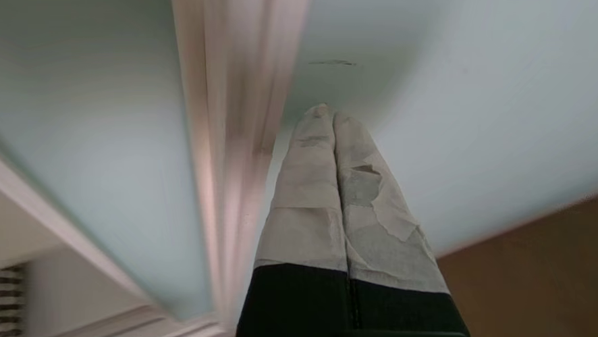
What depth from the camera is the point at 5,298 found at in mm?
668

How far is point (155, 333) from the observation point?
78.2 cm

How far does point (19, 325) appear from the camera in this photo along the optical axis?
66.6cm

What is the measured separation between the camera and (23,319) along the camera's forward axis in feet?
2.208

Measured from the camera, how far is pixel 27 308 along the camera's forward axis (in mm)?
684
